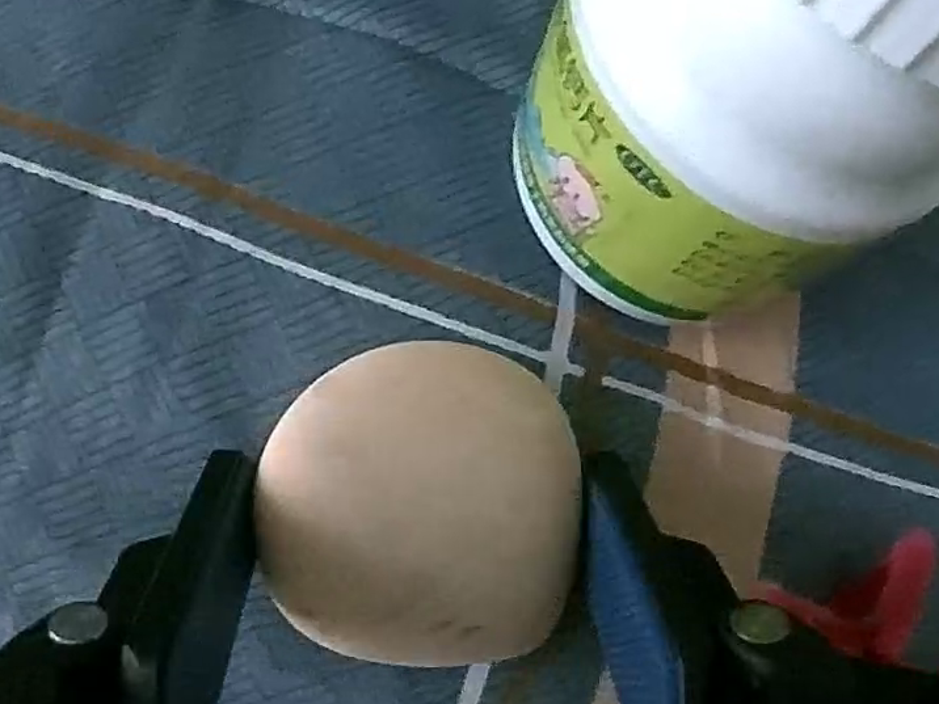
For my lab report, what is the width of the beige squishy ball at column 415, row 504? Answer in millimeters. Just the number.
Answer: 46
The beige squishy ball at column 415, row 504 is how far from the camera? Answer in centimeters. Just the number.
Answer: 10.5
